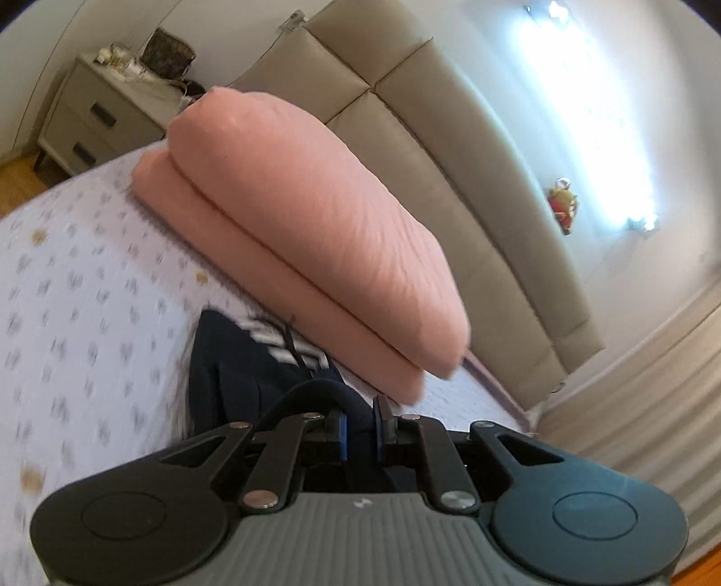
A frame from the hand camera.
The pink pillows located at 307,235 are less than 20 centimeters from camera, true? Reply YES or NO. -> NO.
The surface at 631,377 — depth? Use cm. -> 161 centimeters.
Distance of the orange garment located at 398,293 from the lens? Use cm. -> I don't see an orange garment.
